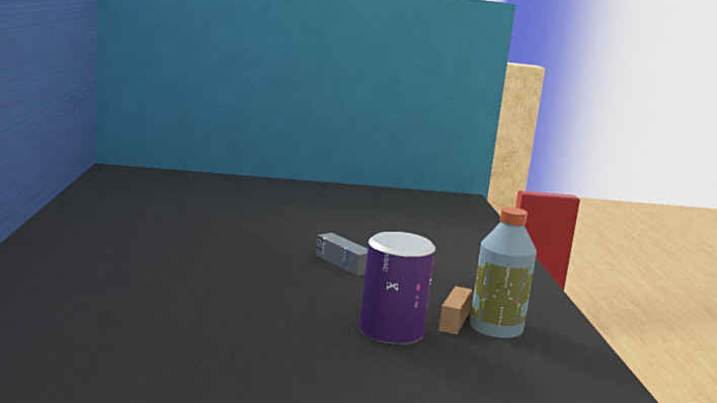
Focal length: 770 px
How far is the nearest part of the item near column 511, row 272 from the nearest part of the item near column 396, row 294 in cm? Roughly 7 centimetres
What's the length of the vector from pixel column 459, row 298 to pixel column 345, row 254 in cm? Roughly 20 centimetres
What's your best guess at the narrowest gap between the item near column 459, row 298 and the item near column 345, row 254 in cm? Roughly 15 centimetres
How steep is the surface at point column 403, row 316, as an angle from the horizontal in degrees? Roughly 90 deg
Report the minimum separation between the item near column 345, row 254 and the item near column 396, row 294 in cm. Roughly 14 centimetres
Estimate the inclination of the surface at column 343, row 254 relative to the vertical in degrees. Roughly 1 deg
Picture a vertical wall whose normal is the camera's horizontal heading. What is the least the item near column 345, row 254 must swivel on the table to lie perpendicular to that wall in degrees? Roughly 43 deg
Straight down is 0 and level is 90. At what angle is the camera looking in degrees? Roughly 75 deg
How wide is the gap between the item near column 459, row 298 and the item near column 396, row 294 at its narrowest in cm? Roughly 2 centimetres
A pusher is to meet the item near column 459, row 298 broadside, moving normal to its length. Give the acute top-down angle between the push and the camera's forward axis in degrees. Roughly 70 deg
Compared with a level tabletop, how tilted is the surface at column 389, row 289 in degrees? Roughly 90 deg
